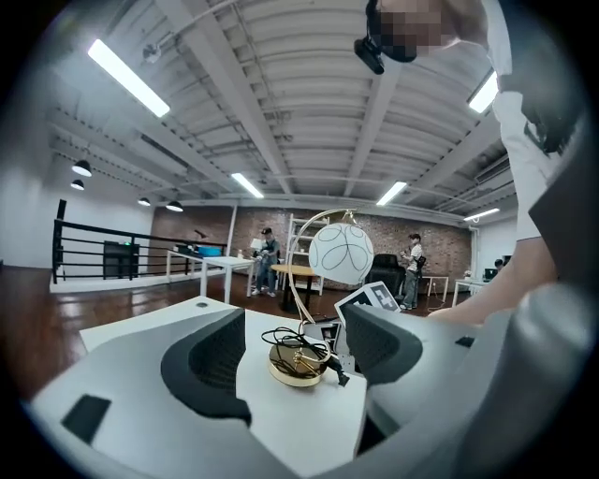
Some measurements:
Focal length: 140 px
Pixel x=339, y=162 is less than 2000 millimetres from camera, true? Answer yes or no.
No.
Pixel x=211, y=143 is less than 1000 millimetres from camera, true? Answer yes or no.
No.
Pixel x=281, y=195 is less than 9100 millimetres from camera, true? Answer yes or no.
Yes.
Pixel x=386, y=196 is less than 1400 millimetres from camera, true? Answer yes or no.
No.
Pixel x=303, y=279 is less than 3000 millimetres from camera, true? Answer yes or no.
No.
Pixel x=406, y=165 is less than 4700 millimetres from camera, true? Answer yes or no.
Yes.
